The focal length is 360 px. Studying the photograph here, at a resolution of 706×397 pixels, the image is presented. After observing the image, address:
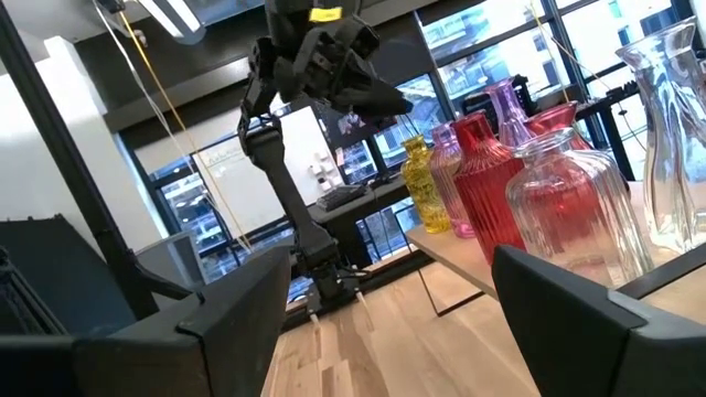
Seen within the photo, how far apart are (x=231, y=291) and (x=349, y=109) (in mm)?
408

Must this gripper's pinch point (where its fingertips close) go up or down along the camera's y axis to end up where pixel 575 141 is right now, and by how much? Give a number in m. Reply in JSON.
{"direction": "up", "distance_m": 0.052}

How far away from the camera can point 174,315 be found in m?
0.064

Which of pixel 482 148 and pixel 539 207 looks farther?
pixel 482 148

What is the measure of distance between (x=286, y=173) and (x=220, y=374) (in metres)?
0.706

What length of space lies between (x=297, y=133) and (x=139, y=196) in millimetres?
1589

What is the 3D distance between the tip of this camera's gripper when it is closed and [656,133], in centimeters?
20.7

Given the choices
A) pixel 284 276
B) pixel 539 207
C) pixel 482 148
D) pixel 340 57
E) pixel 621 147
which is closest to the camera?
pixel 284 276

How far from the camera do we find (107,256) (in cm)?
69.2

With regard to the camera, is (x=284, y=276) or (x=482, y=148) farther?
(x=482, y=148)

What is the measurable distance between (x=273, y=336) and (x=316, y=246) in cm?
67.1

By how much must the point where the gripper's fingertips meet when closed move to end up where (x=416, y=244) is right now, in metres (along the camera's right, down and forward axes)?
(0.066, 0.044, 0.383)

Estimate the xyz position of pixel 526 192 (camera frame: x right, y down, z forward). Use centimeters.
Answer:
(10.0, -0.4, 21.4)

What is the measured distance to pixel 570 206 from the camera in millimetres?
198

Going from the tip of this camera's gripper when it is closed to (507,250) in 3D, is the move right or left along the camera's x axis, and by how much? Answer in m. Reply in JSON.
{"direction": "right", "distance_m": 0.030}

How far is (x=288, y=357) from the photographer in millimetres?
648

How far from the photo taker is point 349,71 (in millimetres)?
410

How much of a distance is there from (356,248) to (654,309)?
1131mm

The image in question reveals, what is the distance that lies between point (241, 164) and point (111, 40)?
1.682m

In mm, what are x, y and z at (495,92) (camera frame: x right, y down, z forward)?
(146, -114, 383)

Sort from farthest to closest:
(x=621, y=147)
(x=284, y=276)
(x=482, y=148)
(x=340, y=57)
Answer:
1. (x=621, y=147)
2. (x=340, y=57)
3. (x=482, y=148)
4. (x=284, y=276)

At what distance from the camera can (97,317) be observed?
2637mm

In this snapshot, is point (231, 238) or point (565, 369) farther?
point (231, 238)

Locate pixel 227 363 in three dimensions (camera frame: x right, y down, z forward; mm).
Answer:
(-25, 31, 67)

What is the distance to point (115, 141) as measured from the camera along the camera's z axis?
129.84 inches

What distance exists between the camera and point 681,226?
217mm

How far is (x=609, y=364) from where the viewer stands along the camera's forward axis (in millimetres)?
62
